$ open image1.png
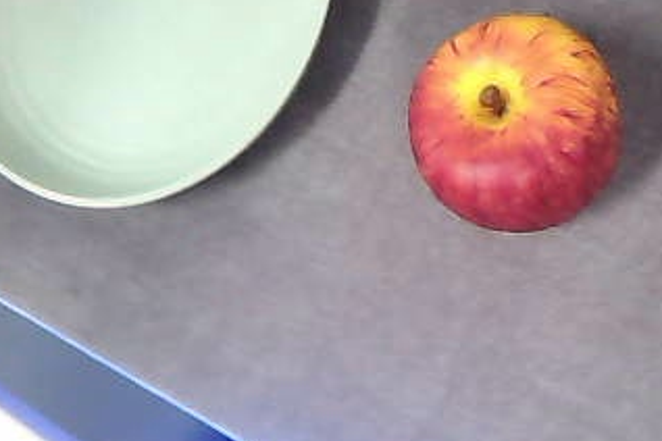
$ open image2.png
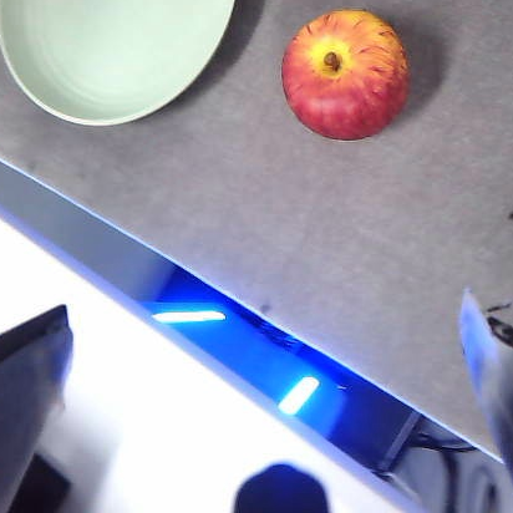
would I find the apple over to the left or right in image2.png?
right
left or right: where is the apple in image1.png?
right
